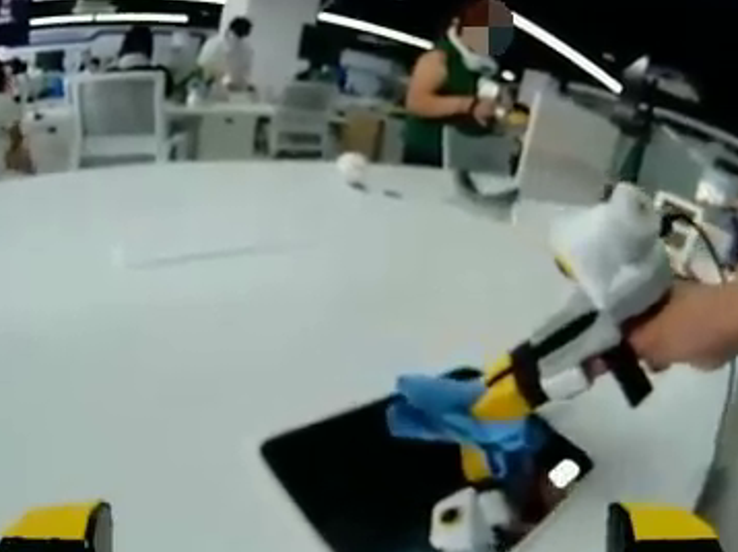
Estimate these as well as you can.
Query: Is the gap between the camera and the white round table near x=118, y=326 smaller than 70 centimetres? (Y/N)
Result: Y
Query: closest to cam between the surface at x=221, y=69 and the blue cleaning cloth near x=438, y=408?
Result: the blue cleaning cloth near x=438, y=408
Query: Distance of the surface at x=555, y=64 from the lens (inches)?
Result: 207.1 inches
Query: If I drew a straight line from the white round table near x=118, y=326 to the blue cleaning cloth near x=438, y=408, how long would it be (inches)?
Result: 12.1 inches
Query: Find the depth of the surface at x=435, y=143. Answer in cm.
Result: 173.5 centimetres
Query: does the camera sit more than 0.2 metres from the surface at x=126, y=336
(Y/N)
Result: Y
